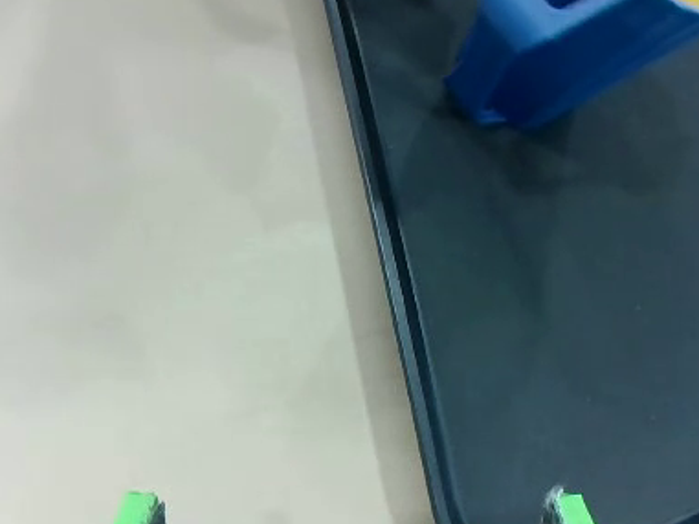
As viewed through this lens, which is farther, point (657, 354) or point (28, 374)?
point (657, 354)

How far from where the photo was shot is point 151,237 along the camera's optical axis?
0.787 feet

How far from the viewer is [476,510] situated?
0.242 meters

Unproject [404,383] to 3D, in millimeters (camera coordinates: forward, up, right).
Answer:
(250, -47, 21)

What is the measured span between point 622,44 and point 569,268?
0.350ft

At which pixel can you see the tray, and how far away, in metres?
(588, 347), 0.273 metres

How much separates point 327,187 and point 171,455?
119 mm

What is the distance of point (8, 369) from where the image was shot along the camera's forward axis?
0.214 metres

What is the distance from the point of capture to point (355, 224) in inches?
10.33

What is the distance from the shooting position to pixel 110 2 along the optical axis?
26.1cm

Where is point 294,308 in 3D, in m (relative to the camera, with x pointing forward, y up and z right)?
(0.247, -0.017, -0.021)

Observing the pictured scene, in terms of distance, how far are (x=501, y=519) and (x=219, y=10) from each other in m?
0.245

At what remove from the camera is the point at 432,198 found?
0.891ft

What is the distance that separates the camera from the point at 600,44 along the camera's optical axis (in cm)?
21.0

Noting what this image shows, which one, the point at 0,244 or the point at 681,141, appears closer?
the point at 0,244

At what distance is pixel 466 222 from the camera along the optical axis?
0.273 metres

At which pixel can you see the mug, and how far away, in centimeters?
(588, 0), 19.1 centimeters

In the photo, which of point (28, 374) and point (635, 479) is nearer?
point (28, 374)

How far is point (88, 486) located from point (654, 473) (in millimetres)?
238
